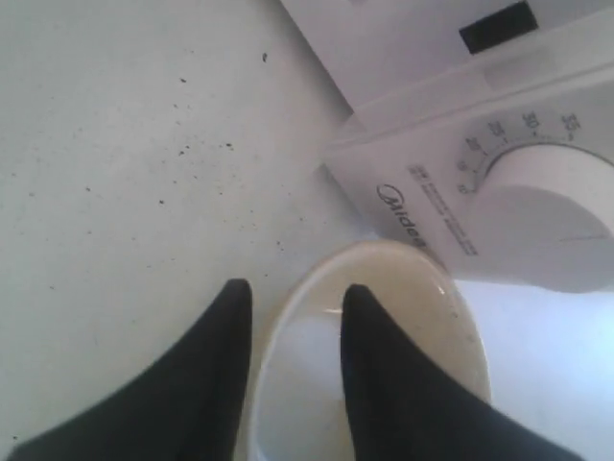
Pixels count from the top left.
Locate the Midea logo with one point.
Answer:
x=404, y=220
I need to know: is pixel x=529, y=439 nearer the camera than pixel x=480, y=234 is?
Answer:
yes
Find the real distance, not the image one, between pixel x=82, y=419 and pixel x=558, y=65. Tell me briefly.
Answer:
Approximately 4.9 inches.
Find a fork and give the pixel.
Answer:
I can't tell, because I don't see any fork.
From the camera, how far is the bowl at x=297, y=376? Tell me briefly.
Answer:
Approximately 7.9 inches.
